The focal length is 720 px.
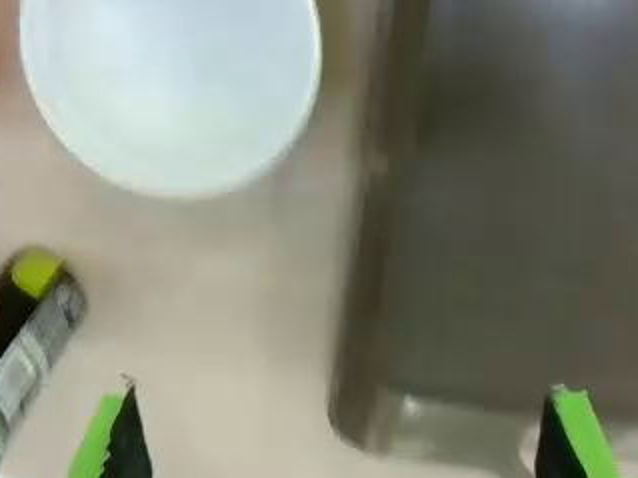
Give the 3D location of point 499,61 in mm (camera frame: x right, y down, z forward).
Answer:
(72, -71, 278)

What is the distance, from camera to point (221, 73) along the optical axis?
288mm

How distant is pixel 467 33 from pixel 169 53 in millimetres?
121

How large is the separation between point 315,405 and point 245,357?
4.6 centimetres

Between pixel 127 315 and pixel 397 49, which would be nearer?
pixel 397 49

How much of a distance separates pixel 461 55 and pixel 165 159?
5.01 inches

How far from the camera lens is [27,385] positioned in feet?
0.975

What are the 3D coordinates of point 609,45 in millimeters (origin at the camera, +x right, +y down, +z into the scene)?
(117, -77, 268)

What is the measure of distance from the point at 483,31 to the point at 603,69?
0.172ft

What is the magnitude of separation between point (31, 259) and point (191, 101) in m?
0.125

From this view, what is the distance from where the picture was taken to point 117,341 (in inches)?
14.74

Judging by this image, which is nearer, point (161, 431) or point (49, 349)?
point (49, 349)

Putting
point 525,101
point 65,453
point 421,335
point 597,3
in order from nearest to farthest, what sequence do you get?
point 597,3 < point 525,101 < point 421,335 < point 65,453

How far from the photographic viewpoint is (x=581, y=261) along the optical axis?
31.5cm

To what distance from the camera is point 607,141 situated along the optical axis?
0.287 meters

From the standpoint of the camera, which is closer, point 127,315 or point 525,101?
point 525,101

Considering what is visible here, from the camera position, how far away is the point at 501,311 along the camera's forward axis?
1.096 ft

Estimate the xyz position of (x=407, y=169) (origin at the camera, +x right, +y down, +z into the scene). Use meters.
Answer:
(0.037, -0.030, 0.305)

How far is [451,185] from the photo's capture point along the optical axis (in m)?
0.307

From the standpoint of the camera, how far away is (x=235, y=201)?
0.325 metres

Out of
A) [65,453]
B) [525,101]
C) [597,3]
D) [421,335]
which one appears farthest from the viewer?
[65,453]

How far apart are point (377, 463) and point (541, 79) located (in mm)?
230

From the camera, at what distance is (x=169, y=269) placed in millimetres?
348
